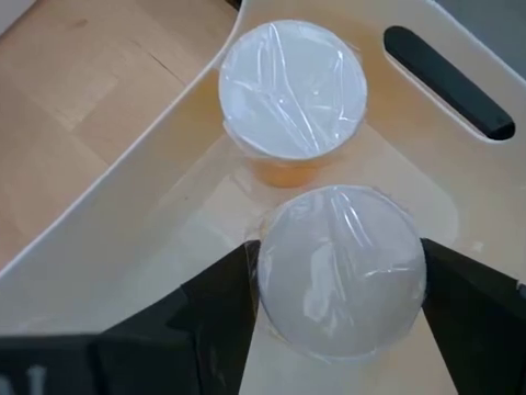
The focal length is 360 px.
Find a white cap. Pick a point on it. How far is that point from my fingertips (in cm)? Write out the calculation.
Where the fingertips would meet: at (343, 256), depth ≈ 10.9 cm
White cap: at (292, 83), depth ≈ 10.3 cm
Ahead = object depth - fingertip depth = 10.3 - 10.9 = -0.6 cm
Right of the fingertips ≈ -1.5 cm
Down from the fingertips ≈ -5.1 cm
Distance = sqrt(ahead^2 + right^2 + down^2) = sqrt((-0.6)^2 + (-1.5)^2 + (-5.1)^2) = 5.3 cm
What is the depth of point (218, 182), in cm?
16.7
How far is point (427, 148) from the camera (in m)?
0.156
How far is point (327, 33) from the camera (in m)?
0.105
